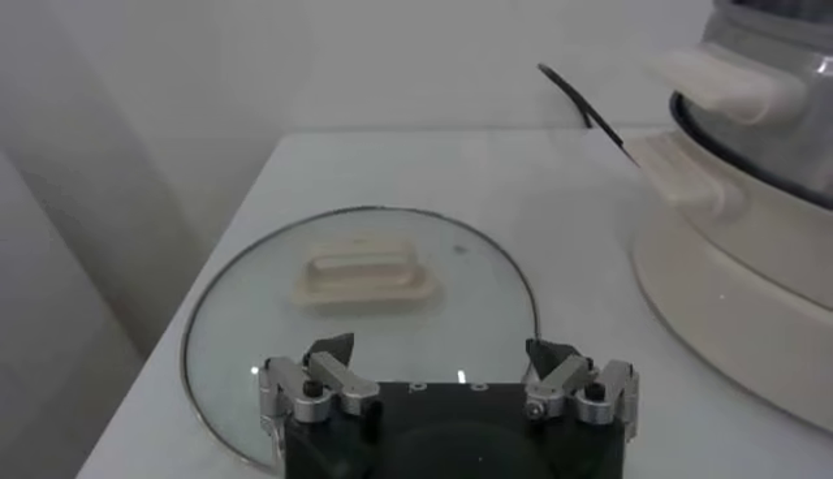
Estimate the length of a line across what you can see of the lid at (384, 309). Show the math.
Actual size ≈ 28.4 cm
Endpoints: (183, 380), (514, 264)
Size in pixels = √((514 - 183)² + (380 - 264)²) = 351 px
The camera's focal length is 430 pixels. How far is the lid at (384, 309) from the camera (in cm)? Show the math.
Depth = focal length · actual size / size in pixels = 430 · 28.4 / 351 = 34.8 cm
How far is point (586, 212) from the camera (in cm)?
46.6
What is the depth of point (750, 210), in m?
0.256
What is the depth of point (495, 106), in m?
0.605
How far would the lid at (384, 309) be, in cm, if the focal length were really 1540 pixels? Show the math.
Depth = focal length · actual size / size in pixels = 1540 · 28.4 / 351 = 124.6 cm
